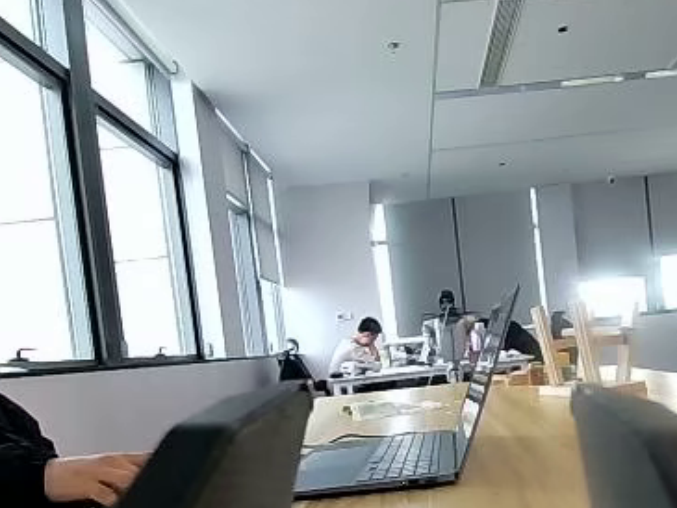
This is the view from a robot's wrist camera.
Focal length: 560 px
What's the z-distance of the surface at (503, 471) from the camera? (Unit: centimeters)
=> about 62.1cm
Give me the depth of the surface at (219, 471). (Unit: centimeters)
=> about 6.5cm
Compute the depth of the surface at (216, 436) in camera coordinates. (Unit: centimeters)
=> about 6.8cm
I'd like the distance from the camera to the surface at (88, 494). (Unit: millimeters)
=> about 710mm
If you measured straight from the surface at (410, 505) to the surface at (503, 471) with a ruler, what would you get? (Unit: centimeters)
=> about 14.7cm
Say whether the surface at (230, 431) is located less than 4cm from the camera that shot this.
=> no
